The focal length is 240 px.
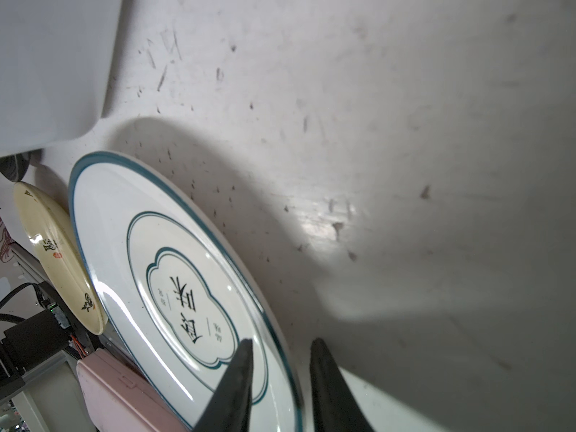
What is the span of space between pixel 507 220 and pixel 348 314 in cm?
5.2

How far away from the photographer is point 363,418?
0.200 ft

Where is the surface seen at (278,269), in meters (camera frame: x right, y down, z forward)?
(-0.004, 0.019, 0.095)

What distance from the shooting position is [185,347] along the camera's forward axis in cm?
15.5

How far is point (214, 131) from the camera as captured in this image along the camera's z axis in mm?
85

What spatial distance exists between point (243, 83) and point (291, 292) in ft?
0.234

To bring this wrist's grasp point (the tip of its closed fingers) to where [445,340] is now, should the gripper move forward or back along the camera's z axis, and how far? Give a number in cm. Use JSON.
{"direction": "back", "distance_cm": 2.5}

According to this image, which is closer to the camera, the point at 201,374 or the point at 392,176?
the point at 392,176

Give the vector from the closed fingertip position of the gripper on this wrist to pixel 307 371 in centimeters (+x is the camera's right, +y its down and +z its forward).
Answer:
(1.2, 1.5, 1.3)

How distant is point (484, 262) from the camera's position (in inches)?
2.29

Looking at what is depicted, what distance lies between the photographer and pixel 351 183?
67 mm

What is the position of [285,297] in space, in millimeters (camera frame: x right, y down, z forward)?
(-1, 31, 99)

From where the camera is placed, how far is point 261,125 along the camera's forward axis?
0.245ft

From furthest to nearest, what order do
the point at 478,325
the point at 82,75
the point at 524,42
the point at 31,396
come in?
1. the point at 31,396
2. the point at 82,75
3. the point at 478,325
4. the point at 524,42

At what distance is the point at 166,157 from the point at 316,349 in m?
0.096

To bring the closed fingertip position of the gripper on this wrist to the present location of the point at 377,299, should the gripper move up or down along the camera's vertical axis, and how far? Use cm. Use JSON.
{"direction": "up", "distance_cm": 2.5}

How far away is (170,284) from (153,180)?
75mm

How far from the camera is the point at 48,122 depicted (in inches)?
3.46

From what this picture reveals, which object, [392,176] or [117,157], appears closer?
[392,176]

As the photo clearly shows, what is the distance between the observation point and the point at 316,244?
0.267ft

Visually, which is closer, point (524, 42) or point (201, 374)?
point (524, 42)

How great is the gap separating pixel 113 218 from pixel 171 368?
0.110 meters

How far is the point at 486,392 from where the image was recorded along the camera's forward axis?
69mm

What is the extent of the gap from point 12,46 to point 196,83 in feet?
0.154

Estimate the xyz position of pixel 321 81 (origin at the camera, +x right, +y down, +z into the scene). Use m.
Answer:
(0.008, -0.032, 0.062)

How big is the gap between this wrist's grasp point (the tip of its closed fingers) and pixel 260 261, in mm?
33

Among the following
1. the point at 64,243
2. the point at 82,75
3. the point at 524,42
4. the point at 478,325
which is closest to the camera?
the point at 524,42
